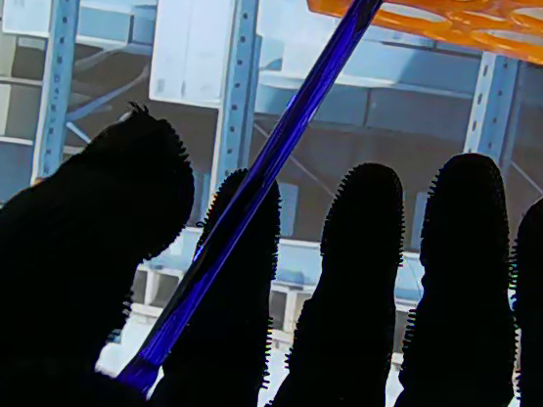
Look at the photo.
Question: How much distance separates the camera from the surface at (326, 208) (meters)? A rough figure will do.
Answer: 0.47

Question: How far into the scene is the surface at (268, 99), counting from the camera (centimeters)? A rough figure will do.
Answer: 46

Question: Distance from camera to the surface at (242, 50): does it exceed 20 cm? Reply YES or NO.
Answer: YES.

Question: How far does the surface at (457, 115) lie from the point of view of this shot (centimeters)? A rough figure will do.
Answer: 47

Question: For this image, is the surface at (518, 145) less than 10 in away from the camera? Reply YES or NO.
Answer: NO.

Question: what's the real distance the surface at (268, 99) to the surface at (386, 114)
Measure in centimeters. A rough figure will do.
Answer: 11

